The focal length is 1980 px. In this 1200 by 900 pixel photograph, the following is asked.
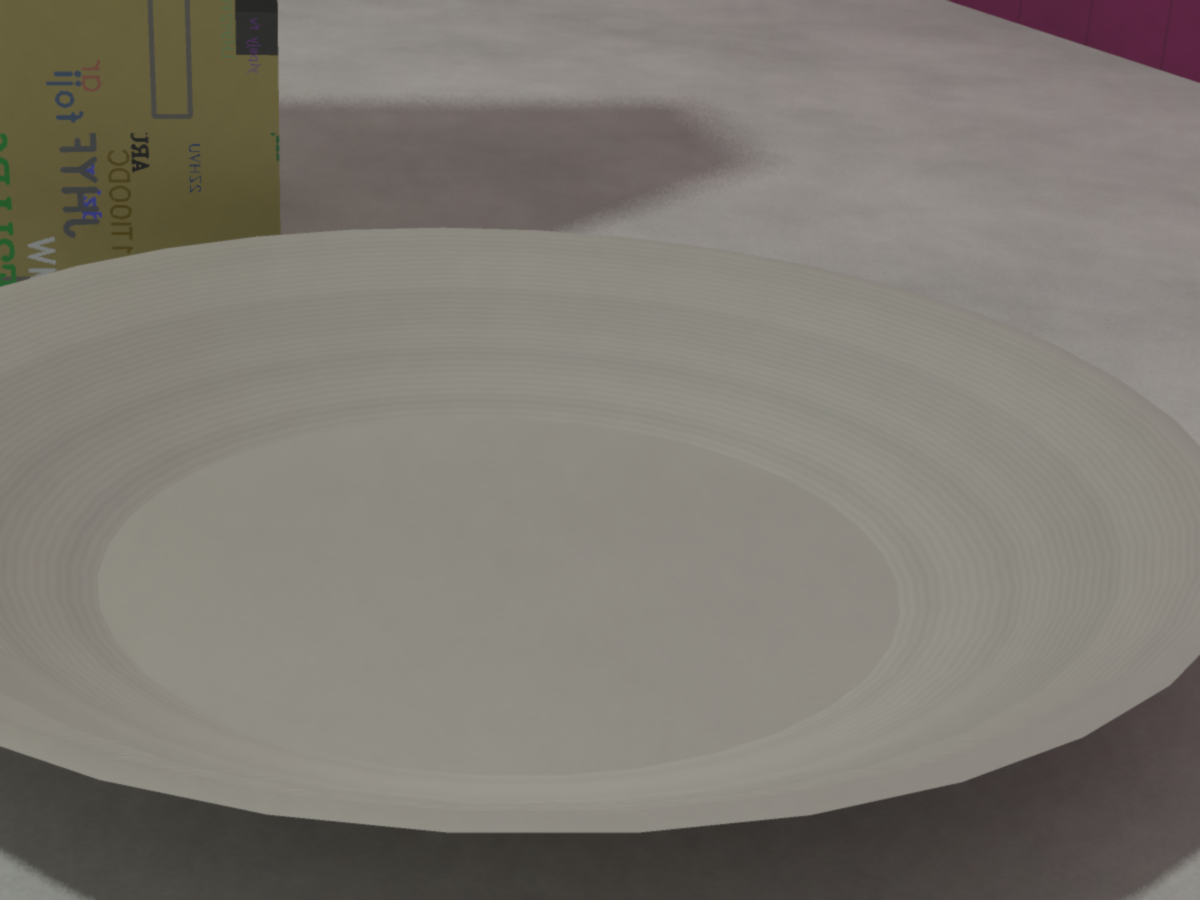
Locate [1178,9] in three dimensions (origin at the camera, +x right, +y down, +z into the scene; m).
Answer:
(0.183, -0.140, 0.627)

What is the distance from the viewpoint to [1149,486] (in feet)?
0.87

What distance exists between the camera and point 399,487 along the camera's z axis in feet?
0.96

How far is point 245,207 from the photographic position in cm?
35.4

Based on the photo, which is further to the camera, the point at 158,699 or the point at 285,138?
the point at 285,138

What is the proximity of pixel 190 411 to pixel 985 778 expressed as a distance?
0.450 ft

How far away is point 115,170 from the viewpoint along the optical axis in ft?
1.14

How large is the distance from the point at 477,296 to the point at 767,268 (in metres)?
0.05

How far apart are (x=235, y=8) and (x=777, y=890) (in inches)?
7.75

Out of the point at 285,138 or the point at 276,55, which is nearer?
the point at 276,55

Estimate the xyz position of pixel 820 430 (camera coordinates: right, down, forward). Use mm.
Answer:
(34, -3, 310)

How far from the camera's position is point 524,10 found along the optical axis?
2.226 feet

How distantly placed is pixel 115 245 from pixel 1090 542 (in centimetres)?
18.3

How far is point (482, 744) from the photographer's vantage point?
227 millimetres

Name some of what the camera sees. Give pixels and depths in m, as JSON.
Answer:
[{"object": "plate", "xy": [564, 532], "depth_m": 0.281}]

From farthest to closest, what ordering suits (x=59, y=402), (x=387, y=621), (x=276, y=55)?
1. (x=276, y=55)
2. (x=59, y=402)
3. (x=387, y=621)

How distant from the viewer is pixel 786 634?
255 mm

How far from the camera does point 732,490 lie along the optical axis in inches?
11.71
